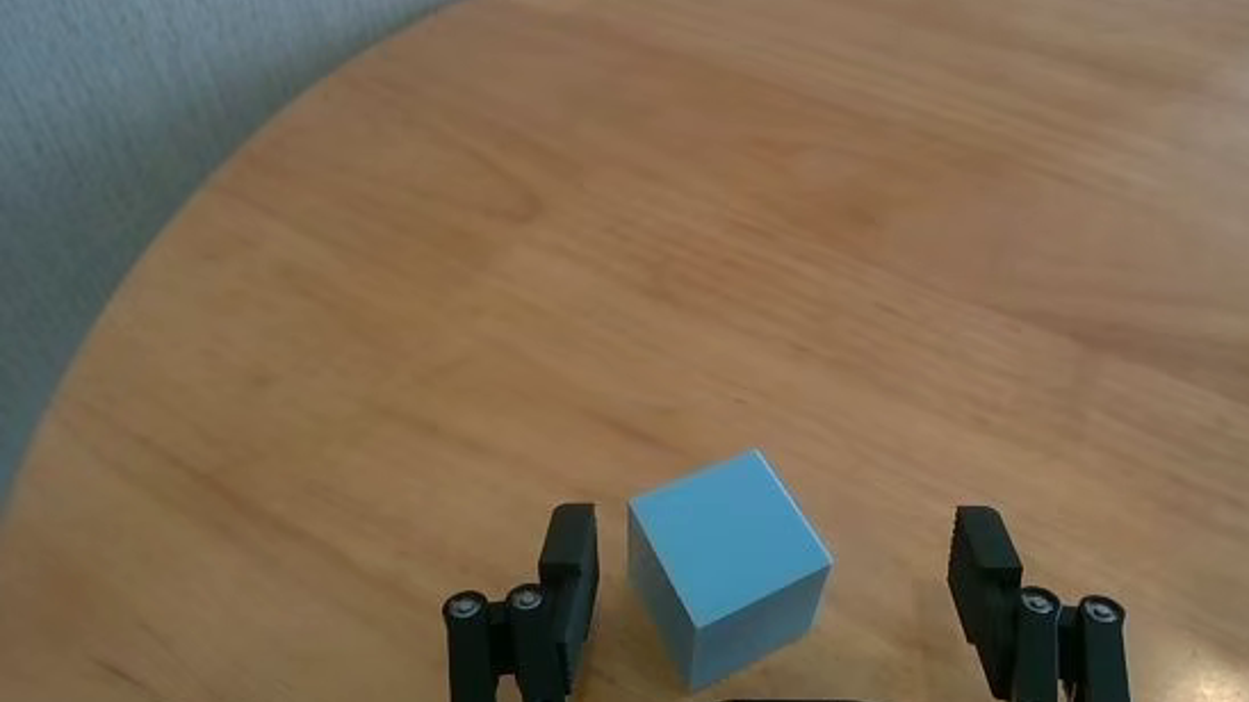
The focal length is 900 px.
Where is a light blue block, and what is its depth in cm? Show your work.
Pixel: (725, 557)
Edges: (683, 479), (774, 648)
Apparent span = √((774 − 683)² + (648 − 479)²) = 192 px
Physical span ≈ 4.0 cm
Distance = focal length × physical span ÷ apparent span = 900 × 4.0 ÷ 192 = 18.8 cm
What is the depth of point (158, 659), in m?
0.180
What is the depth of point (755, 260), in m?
0.275
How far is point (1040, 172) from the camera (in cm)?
31.7
